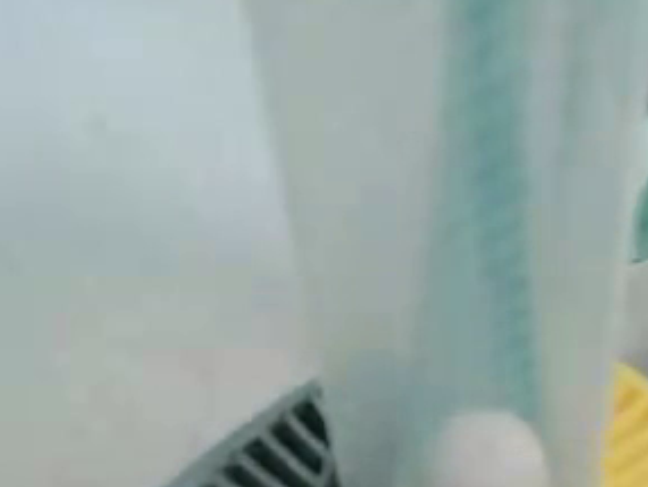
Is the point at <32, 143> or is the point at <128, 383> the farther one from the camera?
point at <32, 143>
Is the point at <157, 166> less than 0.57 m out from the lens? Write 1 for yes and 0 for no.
1
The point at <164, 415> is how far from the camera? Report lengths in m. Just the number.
0.278
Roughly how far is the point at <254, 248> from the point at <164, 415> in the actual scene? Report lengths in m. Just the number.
0.060
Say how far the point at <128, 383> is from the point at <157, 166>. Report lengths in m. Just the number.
0.083
